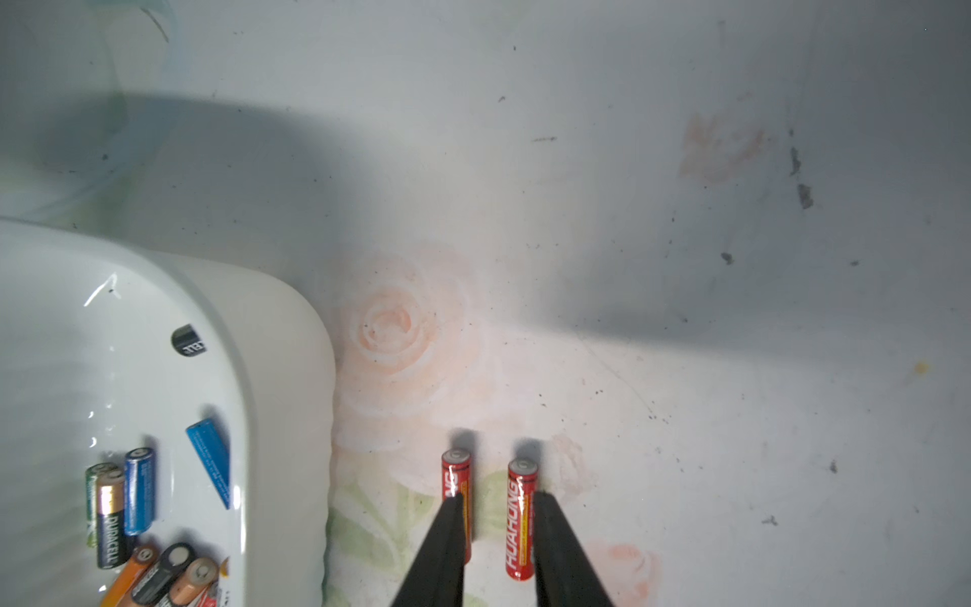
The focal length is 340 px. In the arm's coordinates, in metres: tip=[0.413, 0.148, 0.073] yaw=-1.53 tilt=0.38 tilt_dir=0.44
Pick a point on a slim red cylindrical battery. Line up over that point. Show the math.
Slim red cylindrical battery: pixel (524, 471)
Spot straight below the gripper: (508, 414)
Offset right in the picture ≈ 0.008 m
Offset up in the picture ≈ -0.019 m
Picture right, in the arm's axes = (cos(yaw), sin(yaw)) = (cos(-1.53), sin(-1.53)) = (0.041, -0.999)
Picture up, in the arm's axes = (-sin(yaw), cos(yaw)) = (0.999, 0.041)
Move = offset right × picture right + offset up × picture up = 0.008 × (0.041, -0.999) + (-0.019) × (0.999, 0.041) = (-0.019, -0.009) m
Goal = tip + move = (0.413, 0.148) + (-0.019, -0.009) = (0.394, 0.139) m
Distance to move = √((-0.019)² + (-0.009)²) = 0.021 m
Already lined up (within 0.02 m)? 0.021 ≥ 0.02, so no
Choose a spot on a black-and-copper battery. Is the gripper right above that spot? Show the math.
Black-and-copper battery: pixel (109, 485)
Spot straight below the gripper: (508, 414)
Offset right in the picture ≈ -0.210 m
Offset up in the picture ≈ -0.046 m
Picture right, in the arm's axes = (cos(yaw), sin(yaw)) = (cos(-1.53), sin(-1.53)) = (0.041, -0.999)
Picture up, in the arm's axes = (-sin(yaw), cos(yaw)) = (0.999, 0.041)
Move = offset right × picture right + offset up × picture up = -0.210 × (0.041, -0.999) + (-0.046) × (0.999, 0.041) = (-0.055, 0.208) m
Goal = tip + move = (0.413, 0.148) + (-0.055, 0.208) = (0.358, 0.356) m
Distance to move = √((-0.055)² + 0.208²) = 0.215 m
Lined up (within 0.02 m)? 0.215 ≥ 0.02, so no
